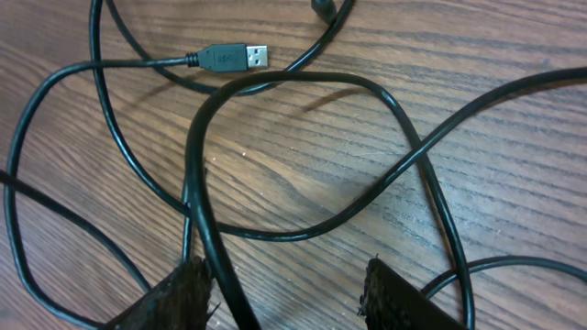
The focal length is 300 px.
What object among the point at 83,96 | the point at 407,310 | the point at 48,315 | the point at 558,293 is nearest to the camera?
the point at 407,310

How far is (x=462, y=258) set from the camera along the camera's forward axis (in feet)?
0.449

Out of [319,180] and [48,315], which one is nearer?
[319,180]

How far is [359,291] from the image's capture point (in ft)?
0.487

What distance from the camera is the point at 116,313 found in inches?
6.97

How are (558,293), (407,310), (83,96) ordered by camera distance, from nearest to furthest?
(407,310), (558,293), (83,96)

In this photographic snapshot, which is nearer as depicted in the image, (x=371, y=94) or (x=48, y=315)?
(x=371, y=94)

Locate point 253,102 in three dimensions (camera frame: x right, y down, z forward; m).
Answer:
(-0.023, -0.038, 0.183)

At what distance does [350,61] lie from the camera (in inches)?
6.83

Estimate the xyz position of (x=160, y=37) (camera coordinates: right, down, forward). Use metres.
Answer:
(-0.093, -0.090, 0.211)

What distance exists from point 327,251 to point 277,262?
0.092 feet

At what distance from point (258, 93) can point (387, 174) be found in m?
0.090

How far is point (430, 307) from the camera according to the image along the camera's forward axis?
0.063m

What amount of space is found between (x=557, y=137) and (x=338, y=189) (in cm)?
10.7

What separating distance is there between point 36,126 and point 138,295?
155 mm

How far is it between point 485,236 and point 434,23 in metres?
0.117

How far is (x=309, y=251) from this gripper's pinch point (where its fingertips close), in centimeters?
6.5

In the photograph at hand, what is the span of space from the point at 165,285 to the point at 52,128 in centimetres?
21.4

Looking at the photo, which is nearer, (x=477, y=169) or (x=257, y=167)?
(x=477, y=169)

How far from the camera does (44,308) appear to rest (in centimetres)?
18.9

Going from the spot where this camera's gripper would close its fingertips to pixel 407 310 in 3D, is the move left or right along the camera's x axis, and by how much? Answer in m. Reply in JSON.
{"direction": "right", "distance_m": 0.025}

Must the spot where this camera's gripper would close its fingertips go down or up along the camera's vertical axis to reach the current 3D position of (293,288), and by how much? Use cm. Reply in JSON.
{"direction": "down", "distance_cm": 3.1}

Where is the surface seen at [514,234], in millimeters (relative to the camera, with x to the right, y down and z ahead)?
(104, 33, 138)

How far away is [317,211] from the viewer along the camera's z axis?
0.161 meters

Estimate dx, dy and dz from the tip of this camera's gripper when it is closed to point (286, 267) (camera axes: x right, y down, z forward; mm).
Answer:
(-2, 21, 64)

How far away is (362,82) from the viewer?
0.545 ft

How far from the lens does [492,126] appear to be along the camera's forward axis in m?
0.149
